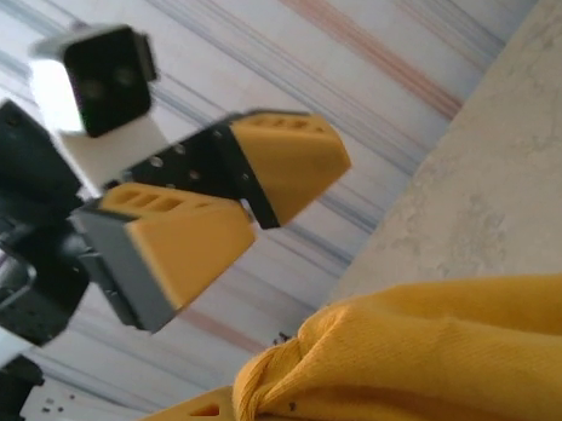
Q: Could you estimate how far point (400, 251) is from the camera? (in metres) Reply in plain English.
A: It's 0.661 m away.
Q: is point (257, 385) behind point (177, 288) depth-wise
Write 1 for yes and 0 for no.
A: 0
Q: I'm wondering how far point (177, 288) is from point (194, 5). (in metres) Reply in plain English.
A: About 0.619 m.
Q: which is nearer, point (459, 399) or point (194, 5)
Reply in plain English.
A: The nearer one is point (459, 399).
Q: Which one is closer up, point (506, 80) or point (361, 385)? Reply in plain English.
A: point (361, 385)
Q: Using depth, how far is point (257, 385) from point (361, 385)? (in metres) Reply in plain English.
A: Roughly 0.016 m.
